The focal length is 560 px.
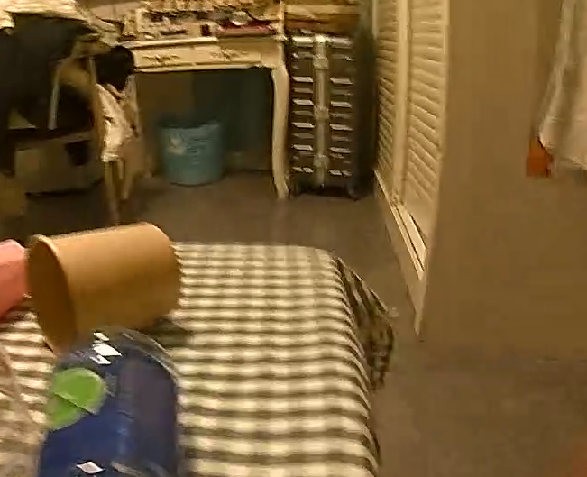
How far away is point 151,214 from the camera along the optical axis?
2.218 meters

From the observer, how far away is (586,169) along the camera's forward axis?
1144 millimetres

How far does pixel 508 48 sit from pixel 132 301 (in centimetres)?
105.1

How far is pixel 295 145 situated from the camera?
2.367 meters

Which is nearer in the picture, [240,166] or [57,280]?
[57,280]

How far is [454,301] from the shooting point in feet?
4.362

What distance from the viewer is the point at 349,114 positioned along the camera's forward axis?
229.8 centimetres

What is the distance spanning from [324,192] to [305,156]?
0.664ft

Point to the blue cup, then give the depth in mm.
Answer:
(114,461), 185 mm

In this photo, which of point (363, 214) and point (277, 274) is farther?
point (363, 214)

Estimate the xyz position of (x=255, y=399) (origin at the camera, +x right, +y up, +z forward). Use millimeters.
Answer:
(-22, -95, 319)

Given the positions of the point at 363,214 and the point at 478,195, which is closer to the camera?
the point at 478,195

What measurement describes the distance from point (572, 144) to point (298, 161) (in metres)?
1.394

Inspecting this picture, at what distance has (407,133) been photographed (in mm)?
1935

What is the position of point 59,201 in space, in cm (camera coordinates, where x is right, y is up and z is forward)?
(-104.4, 20.1, 237.1)

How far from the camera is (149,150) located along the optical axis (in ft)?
8.826

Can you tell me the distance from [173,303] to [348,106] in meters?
2.012

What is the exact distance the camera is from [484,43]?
3.615ft
